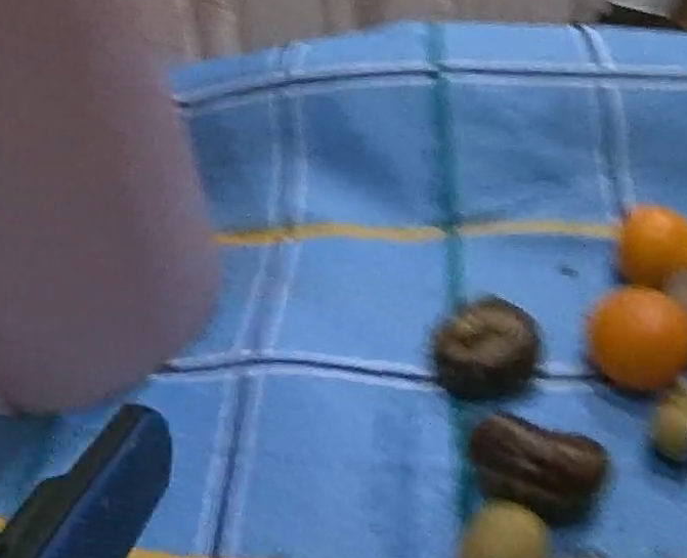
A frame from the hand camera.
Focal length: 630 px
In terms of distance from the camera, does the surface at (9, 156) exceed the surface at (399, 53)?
no

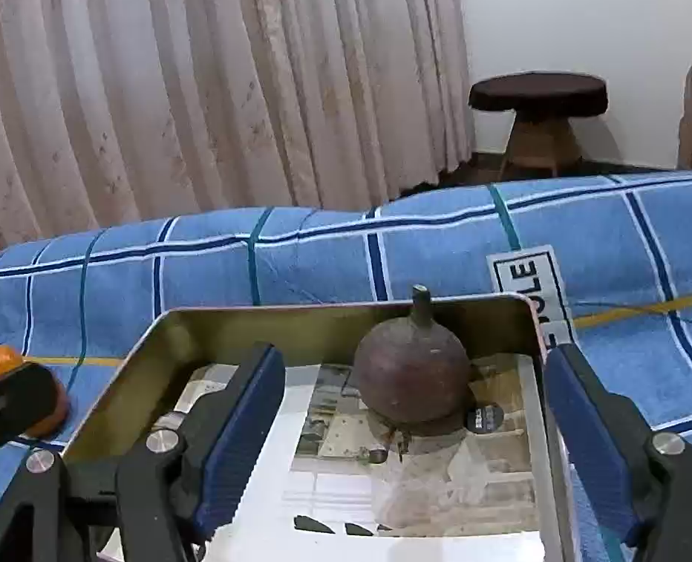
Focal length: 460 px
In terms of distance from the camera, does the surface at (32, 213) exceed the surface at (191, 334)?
yes

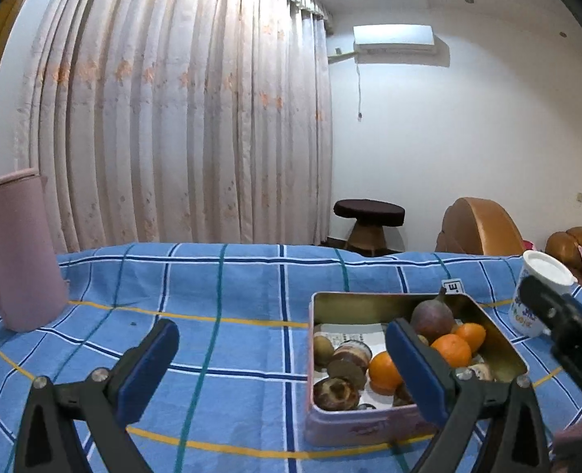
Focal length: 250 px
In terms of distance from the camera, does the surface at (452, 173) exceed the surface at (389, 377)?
yes

